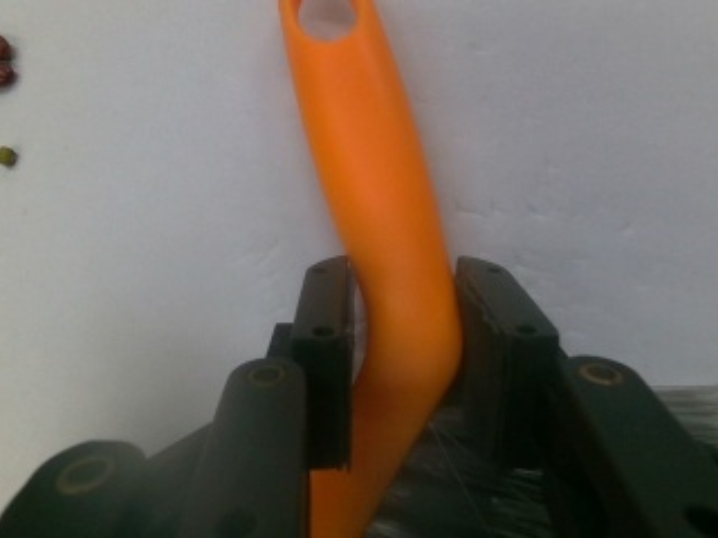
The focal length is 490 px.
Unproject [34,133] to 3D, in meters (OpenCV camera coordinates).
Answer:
(-0.093, -0.039, 0.138)

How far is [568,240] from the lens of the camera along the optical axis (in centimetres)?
11.1

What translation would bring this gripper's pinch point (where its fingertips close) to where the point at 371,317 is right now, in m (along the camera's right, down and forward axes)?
(-0.006, 0.003, -0.023)

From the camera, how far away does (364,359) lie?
3.53 inches

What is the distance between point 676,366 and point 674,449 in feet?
0.19

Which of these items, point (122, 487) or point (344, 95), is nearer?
point (122, 487)

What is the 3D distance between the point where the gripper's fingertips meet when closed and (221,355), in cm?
4.4

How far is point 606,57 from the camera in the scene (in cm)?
12.0

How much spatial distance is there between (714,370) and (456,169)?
0.07m

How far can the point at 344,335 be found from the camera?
0.238 feet

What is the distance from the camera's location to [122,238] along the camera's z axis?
12.7 cm

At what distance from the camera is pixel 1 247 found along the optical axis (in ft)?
0.43

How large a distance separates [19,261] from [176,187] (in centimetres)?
4.7

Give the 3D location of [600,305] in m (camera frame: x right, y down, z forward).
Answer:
(0.053, 0.008, 0.107)

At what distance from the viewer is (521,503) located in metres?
0.08

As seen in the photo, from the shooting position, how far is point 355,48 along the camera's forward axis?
3.72 inches

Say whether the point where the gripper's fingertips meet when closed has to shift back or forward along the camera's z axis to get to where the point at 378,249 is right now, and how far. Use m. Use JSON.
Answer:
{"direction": "back", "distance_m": 0.024}

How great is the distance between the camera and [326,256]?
0.12 m

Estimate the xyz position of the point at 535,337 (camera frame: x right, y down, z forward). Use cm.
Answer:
(2.5, 1.0, 7.0)

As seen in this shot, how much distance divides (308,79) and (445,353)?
59 mm

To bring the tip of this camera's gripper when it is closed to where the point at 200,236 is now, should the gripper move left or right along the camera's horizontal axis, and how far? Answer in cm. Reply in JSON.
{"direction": "left", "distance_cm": 4.9}

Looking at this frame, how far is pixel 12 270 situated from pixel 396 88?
0.367 ft

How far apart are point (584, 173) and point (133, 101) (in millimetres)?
121

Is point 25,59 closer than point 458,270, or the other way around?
point 458,270

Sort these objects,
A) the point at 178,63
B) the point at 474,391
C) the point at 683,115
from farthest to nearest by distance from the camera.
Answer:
the point at 178,63 > the point at 683,115 > the point at 474,391

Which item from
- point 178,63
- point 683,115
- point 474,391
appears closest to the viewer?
point 474,391

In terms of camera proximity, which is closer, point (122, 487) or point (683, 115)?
point (122, 487)
